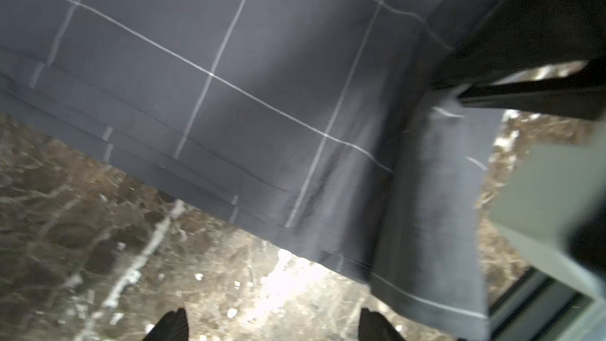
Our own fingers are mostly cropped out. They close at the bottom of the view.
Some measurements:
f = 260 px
What advance is still needed to bring the fingertips level with the cloth seen at (232, 72)? (in cm) Spell it out. Answer: Ten centimetres.
How far sideways must you move the gripper to be aligned with the cloth seen at (232, 72)? (in cm) Spell it out. Answer: Three centimetres left.
